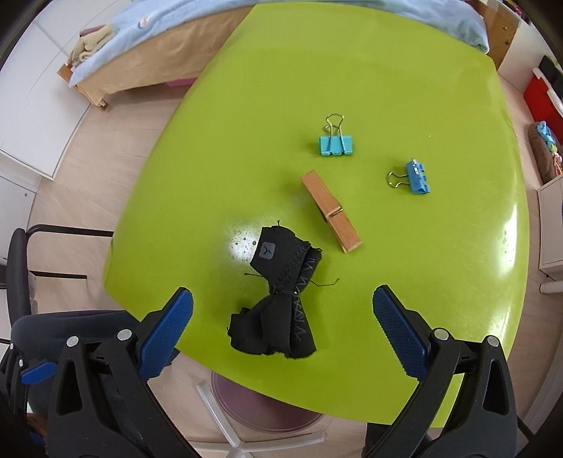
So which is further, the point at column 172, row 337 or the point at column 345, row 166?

the point at column 345, row 166

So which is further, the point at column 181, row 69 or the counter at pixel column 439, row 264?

the point at column 181, row 69

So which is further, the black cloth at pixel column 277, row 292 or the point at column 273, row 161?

the point at column 273, row 161

